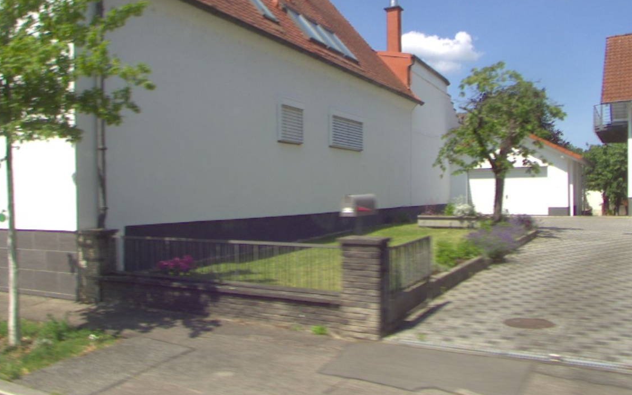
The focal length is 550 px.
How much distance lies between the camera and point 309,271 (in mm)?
8577

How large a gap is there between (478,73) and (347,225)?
16.9 ft

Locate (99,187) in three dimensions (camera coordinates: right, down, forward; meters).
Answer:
(-3.17, -0.14, 7.87)

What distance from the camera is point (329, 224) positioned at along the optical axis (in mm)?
14551

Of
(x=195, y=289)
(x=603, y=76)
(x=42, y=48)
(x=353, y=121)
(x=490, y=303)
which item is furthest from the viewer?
(x=603, y=76)

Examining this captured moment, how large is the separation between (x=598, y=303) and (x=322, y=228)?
7938 mm

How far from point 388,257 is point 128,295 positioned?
12.1 ft

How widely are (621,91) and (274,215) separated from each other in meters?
18.1

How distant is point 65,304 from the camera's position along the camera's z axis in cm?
746

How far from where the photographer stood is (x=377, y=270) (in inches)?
215

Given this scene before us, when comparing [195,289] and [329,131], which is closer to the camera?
[195,289]

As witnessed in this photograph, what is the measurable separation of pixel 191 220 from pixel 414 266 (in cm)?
472

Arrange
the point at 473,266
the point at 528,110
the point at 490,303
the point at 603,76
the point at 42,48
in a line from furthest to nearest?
the point at 603,76
the point at 528,110
the point at 473,266
the point at 490,303
the point at 42,48

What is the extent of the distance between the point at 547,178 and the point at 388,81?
1009 centimetres

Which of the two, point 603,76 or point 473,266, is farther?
point 603,76

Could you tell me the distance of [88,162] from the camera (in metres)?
7.76

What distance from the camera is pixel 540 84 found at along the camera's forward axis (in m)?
13.2

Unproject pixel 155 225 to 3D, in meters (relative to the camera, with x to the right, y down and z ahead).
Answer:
(-2.66, 0.45, 8.95)

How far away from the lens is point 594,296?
296 inches

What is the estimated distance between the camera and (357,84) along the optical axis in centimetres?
1584

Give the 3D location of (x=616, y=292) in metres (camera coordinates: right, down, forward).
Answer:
(4.09, 1.25, 7.72)

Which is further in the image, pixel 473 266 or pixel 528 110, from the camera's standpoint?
pixel 528 110

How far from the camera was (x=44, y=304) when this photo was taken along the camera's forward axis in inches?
294
